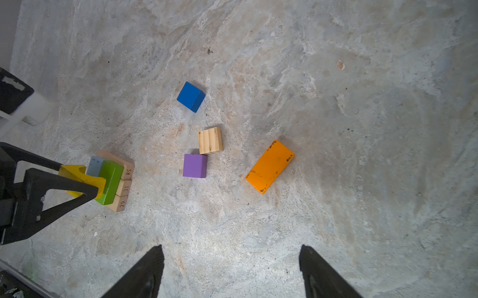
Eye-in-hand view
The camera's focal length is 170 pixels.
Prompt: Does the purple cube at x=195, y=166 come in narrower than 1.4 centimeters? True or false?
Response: False.

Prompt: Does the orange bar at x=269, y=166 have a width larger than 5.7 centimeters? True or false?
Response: False.

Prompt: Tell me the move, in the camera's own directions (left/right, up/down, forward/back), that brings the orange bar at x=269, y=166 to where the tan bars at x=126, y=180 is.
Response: 21.6 centimeters left; 2.3 centimeters down; 7.6 centimeters forward.

